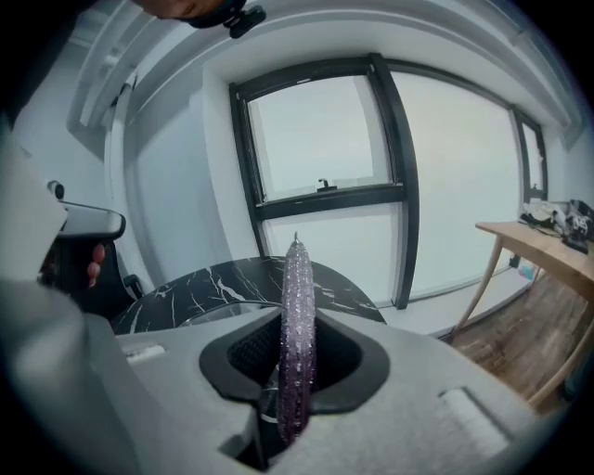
The vector from the purple scrubber @ <298, 325> to the point at <356, 121> has a length of 969 mm.
Between the purple scrubber @ <298, 325> and the point at <322, 179>, the lens is nearest to the purple scrubber @ <298, 325>.
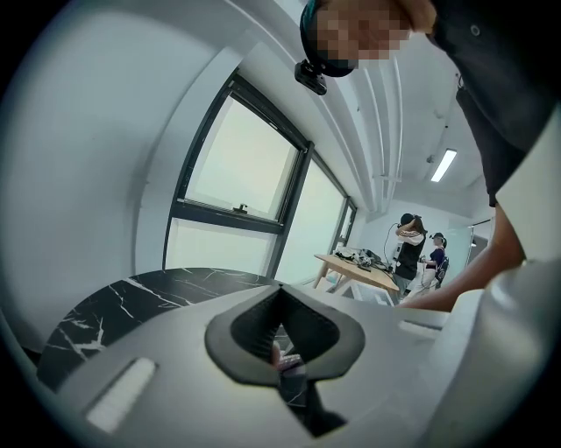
The vector from the point at <363, 115> to the point at <386, 250> has a length of 3492 mm.
Between the point at <212, 115> and the point at <386, 250>, the lens is nearest to the point at <212, 115>.
